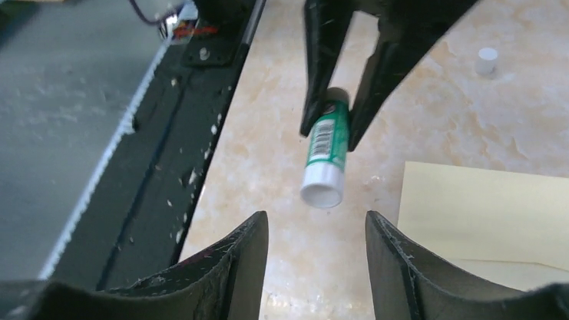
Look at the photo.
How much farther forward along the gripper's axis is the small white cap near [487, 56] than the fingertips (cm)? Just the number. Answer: 24.0
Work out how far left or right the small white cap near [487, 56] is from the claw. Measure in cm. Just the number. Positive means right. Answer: 17.6
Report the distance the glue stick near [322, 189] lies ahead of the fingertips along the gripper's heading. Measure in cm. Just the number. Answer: 0.9
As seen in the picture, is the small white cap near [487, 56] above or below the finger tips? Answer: above
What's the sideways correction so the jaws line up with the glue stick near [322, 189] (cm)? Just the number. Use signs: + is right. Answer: 0.2
